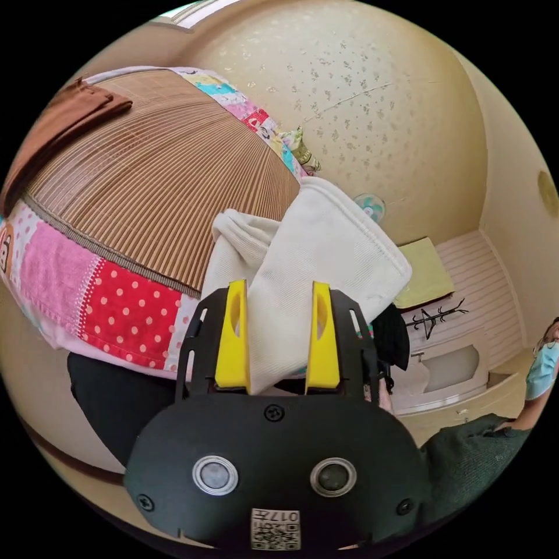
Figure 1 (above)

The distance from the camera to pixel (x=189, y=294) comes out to 22.2 cm.
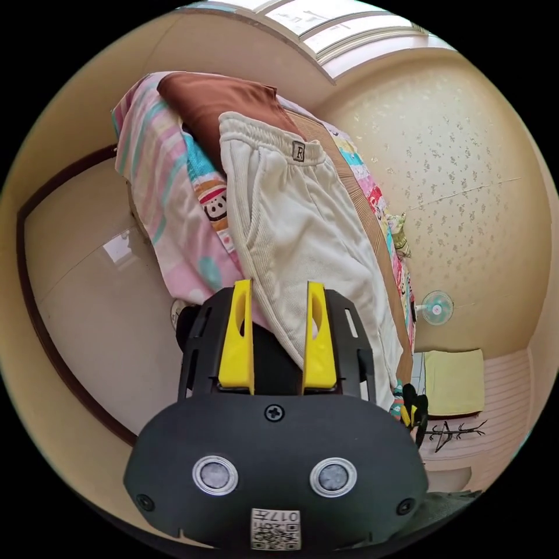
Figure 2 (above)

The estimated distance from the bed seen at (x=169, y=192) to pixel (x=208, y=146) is 11.4 cm.
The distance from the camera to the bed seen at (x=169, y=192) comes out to 23.3 cm.
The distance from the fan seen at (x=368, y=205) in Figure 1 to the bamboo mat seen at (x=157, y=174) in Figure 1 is 195.4 cm.
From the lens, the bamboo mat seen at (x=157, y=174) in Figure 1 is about 21.4 cm away.
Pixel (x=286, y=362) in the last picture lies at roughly 29.4 cm from the camera.
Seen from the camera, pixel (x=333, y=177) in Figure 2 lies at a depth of 44.4 cm.
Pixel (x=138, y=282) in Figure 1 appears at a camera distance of 16.6 cm.
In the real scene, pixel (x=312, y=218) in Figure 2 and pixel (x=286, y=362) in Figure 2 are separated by 29.2 cm, point to point.
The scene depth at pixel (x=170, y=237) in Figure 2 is 33.4 cm.
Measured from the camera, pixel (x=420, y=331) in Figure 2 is 196.0 cm away.
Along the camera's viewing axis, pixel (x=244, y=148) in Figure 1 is 50.8 cm out.
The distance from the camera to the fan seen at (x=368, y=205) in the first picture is 158.2 cm.
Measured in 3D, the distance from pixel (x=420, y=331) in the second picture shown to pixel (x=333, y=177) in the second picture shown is 272.2 cm.
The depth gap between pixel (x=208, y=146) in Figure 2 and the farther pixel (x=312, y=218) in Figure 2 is 13.4 cm.
